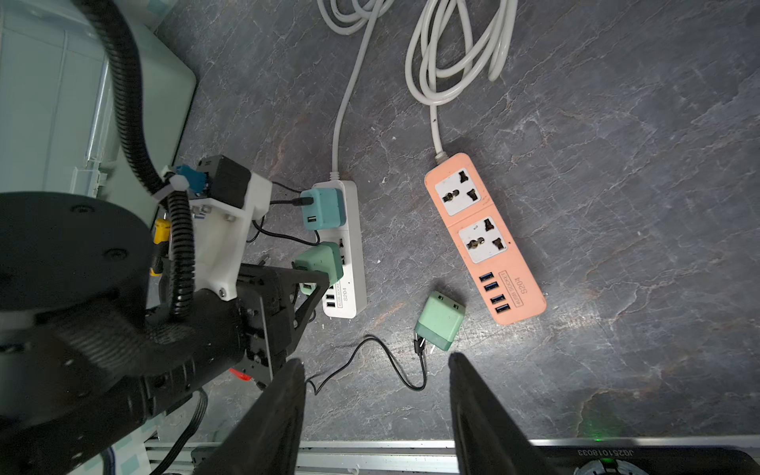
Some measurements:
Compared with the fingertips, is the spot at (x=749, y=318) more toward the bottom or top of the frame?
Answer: top
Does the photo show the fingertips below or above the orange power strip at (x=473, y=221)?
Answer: below
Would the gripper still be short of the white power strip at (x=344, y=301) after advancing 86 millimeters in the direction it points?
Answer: yes
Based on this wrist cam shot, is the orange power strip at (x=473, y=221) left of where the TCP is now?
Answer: no
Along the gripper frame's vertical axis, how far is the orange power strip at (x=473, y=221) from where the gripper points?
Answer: 2.1 centimeters down
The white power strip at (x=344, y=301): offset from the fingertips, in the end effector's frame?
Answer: 3.9 centimeters left; 13.3 centimeters down; 19.7 centimeters forward
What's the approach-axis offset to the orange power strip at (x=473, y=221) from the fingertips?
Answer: 17.4 centimeters
